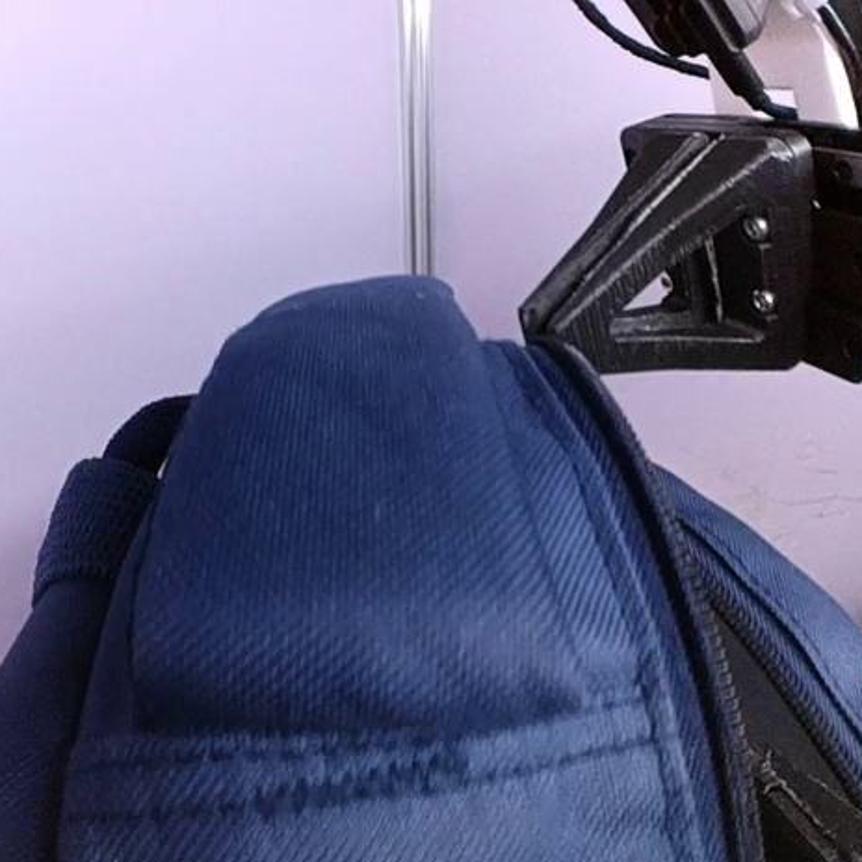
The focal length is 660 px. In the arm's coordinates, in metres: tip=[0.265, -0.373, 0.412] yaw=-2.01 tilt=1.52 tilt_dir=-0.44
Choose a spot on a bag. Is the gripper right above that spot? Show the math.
Bag: pixel (383, 621)
Going straight down, the gripper lands at: (416, 769)
Error right in the image ≈ -0.003 m
Error up in the image ≈ -0.010 m (measured parallel to the ground, though from here the point appears above the landing spot)
Image right, in the arm's axes = (cos(yaw), sin(yaw)) = (cos(-2.01), sin(-2.01)) = (-0.425, -0.905)
Image up, in the arm's axes = (-sin(yaw), cos(yaw)) = (0.905, -0.425)
Move = error right × image right + error up × image up = -0.003 × (-0.425, -0.905) + (-0.010) × (0.905, -0.425) = (-0.008, 0.007) m
Target = tip + move = (0.265, -0.373) + (-0.008, 0.007) = (0.257, -0.366) m
Length of the move = √((-0.008)² + 0.007²) = 0.011 m
Lined up (within 0.02 m)? 0.011 < 0.02, so yes
